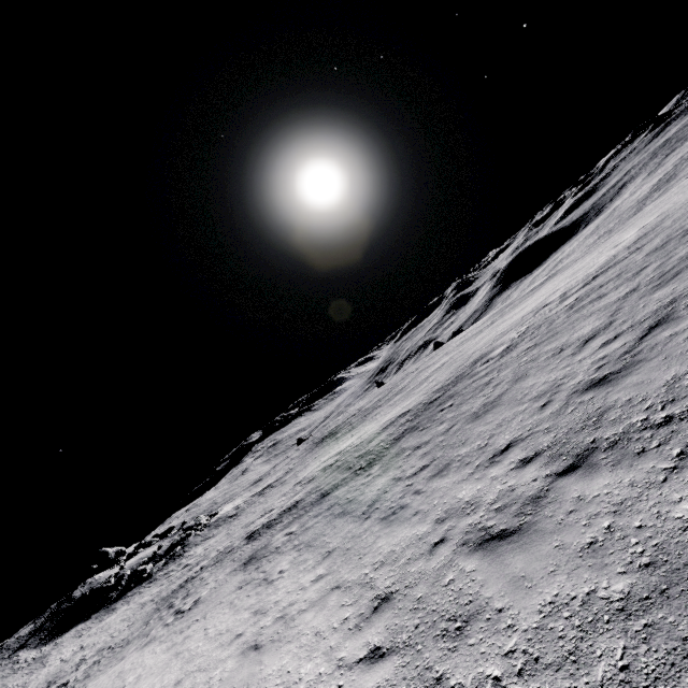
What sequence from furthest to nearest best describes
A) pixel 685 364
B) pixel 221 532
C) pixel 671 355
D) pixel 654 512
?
1. pixel 221 532
2. pixel 671 355
3. pixel 685 364
4. pixel 654 512

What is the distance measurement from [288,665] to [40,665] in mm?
34467

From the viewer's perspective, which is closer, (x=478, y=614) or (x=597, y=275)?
(x=478, y=614)

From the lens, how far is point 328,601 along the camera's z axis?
7230 millimetres

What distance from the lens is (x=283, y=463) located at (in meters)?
50.0

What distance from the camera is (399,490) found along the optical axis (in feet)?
33.2

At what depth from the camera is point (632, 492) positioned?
4246mm

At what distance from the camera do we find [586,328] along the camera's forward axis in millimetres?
10359

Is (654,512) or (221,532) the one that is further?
(221,532)

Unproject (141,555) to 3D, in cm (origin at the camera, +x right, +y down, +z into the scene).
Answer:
(-2308, 2406, 3919)

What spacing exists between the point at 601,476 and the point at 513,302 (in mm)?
28123

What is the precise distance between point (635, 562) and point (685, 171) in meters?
112

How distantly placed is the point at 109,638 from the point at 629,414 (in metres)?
30.7

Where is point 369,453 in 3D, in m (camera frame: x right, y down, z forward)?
(1.31, 5.68, 17.91)

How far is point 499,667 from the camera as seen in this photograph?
11.7 feet

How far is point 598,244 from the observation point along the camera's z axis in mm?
24516

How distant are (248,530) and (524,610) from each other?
886 inches

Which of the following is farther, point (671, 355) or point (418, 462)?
point (418, 462)

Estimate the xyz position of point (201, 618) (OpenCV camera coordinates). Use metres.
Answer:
(-4.77, 9.19, 11.52)

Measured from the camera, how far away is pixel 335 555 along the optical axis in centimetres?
924

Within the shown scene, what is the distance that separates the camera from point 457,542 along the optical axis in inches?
233

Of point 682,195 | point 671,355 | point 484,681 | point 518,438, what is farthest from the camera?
point 682,195

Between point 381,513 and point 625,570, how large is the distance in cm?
680
